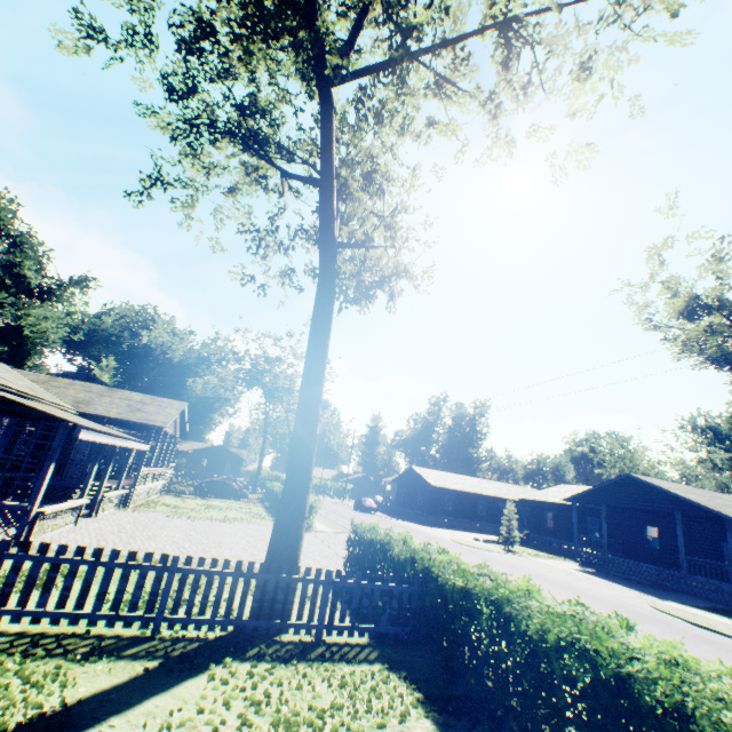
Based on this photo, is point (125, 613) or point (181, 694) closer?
point (181, 694)

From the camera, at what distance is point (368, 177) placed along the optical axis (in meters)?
14.7

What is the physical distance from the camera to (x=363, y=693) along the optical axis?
573cm

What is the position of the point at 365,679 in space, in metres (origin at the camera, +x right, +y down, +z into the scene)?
(-0.01, 5.15, 6.01)

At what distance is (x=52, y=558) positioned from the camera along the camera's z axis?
20.7ft

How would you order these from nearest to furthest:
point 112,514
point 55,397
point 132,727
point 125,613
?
point 132,727, point 125,613, point 112,514, point 55,397

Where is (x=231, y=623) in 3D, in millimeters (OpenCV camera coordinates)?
(-2549, 4892, 6941)

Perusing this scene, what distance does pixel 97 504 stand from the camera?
627 inches

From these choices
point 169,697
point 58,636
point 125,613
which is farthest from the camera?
point 125,613

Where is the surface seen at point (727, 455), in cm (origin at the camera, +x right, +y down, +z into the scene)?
(4231, 1049, 4278)

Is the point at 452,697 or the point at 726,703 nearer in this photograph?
the point at 726,703

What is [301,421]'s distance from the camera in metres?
8.73

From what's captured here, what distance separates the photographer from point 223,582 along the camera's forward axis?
7.09 metres

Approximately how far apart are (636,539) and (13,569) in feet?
122

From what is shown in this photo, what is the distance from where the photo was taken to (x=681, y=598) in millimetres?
19438

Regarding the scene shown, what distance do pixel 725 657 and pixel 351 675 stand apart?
12.0 metres

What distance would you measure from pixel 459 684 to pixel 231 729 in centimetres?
405

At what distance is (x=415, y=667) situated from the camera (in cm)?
688

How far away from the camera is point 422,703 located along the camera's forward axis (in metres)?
5.71

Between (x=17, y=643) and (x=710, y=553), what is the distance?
116ft

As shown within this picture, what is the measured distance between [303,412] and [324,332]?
6.90 ft

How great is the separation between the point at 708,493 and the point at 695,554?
4.31 metres

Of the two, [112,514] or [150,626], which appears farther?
[112,514]
